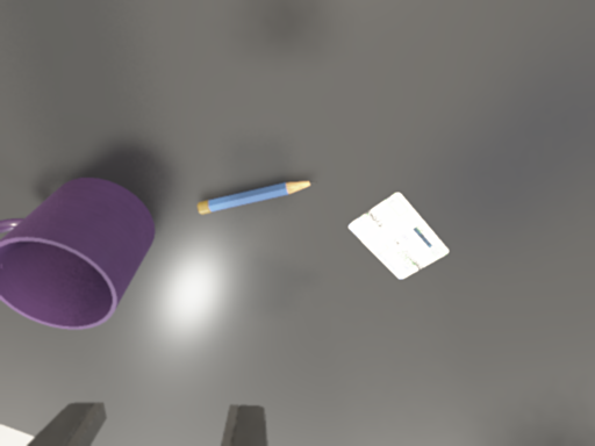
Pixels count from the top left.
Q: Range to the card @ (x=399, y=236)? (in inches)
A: About 13.3 inches from the camera.
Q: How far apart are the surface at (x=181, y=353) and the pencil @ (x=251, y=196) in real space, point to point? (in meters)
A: 0.246 meters or so.
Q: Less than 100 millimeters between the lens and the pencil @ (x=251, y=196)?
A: no
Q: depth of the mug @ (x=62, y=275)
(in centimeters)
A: It's about 32.4 centimeters away.
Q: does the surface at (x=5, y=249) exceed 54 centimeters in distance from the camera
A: no
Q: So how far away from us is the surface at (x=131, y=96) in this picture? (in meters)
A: Roughly 0.273 meters.
